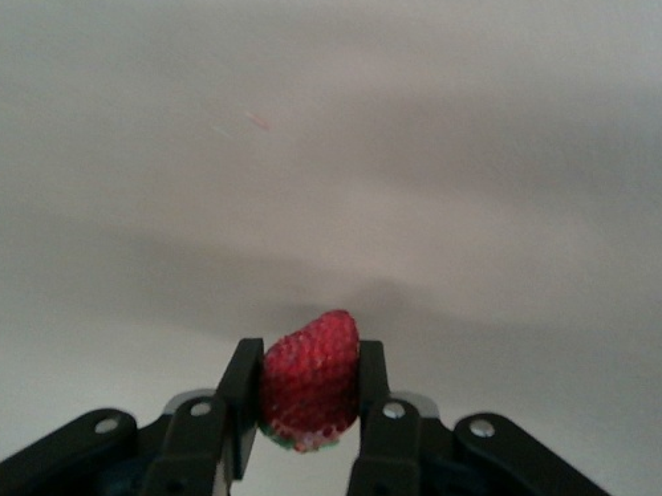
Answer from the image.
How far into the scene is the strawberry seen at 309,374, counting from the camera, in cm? 13.1
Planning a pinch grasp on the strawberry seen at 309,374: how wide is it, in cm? 2.5
